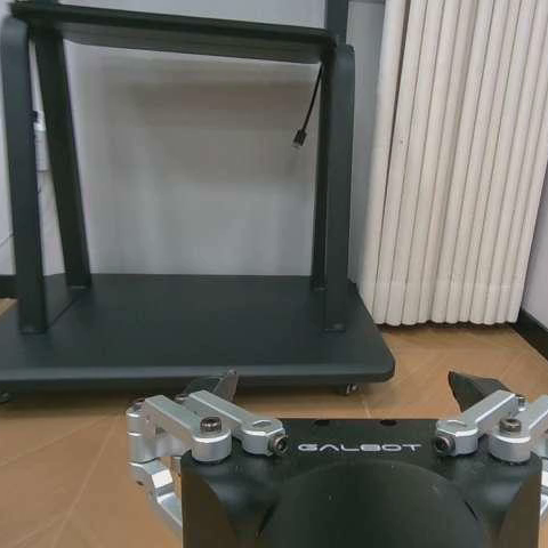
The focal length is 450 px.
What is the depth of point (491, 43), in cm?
84.4
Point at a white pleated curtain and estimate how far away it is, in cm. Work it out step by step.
Location: (465, 160)
Edges: (372, 153), (546, 168)
Size in pixels = sqrt((546 - 372)^2 + (168 - 153)^2) = 175 px
True size: about 36.9 cm
Distance from the camera = focal length * true size / size in pixels = 450 * 36.9 / 175 = 94.9 cm
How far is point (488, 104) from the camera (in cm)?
88.0
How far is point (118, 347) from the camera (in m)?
0.731
